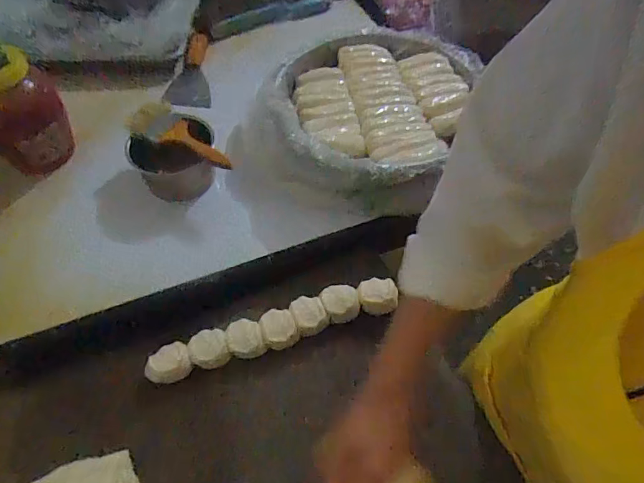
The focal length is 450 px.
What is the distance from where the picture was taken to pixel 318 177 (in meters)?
0.70

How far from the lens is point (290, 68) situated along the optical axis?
0.81 metres

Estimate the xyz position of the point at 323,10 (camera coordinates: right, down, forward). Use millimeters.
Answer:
(3, -558, 1091)

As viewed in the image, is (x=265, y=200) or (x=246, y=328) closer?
(x=246, y=328)

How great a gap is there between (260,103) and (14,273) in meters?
0.48

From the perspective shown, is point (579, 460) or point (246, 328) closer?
point (579, 460)

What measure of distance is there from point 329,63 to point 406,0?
1208mm

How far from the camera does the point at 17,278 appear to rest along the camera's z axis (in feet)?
2.33

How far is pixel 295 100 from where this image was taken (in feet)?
2.51

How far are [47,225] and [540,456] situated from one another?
76.5 centimetres

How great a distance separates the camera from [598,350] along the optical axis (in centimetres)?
38.7

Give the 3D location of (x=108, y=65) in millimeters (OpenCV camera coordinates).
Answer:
(-404, -333, 842)

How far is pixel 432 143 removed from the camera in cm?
70.2

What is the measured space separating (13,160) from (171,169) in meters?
0.26

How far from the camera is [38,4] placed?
3.397 feet

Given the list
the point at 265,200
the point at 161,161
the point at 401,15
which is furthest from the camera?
the point at 401,15

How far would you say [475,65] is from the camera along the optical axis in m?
0.82

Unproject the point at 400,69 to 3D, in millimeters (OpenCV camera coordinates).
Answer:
(143, -314, 828)

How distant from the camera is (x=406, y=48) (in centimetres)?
85.2

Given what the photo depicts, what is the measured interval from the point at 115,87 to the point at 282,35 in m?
0.42

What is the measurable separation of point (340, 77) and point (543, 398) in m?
0.60

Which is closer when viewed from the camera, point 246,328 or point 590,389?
point 590,389

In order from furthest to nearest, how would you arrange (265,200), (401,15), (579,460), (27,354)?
(401,15) > (265,200) > (27,354) > (579,460)
